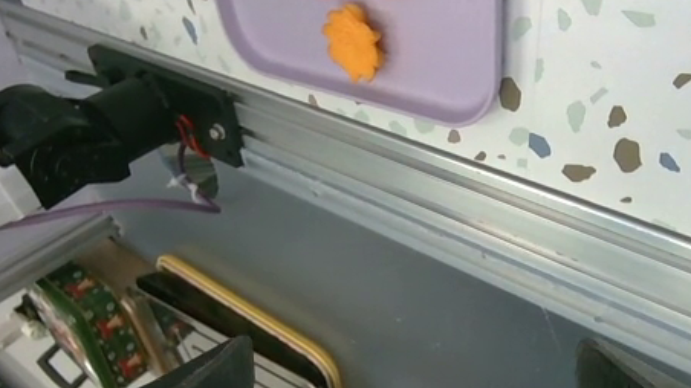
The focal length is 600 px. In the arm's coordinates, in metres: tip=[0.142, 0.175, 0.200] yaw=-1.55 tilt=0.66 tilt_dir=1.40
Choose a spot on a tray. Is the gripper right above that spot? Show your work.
Tray: pixel (442, 29)
Spot straight below the gripper: (684, 73)
Error right in the picture ≈ -0.126 m
Error up in the picture ≈ -0.009 m, ignoring height (the point only appears above the landing spot because of the viewpoint)
Picture right, in the arm's axes = (cos(yaw), sin(yaw)) = (cos(-1.55), sin(-1.55)) = (0.021, -1.000)
Picture up, in the arm's axes = (-sin(yaw), cos(yaw)) = (1.000, 0.021)
Move = error right × picture right + error up × picture up = -0.126 × (0.021, -1.000) + (-0.009) × (1.000, 0.021) = (-0.012, 0.126) m
Goal = tip + move = (0.142, 0.175) + (-0.012, 0.126) = (0.130, 0.301) m
Distance to move = √((-0.012)² + 0.126²) = 0.127 m
Lined up (within 0.02 m)? 0.127 ≥ 0.02, so no
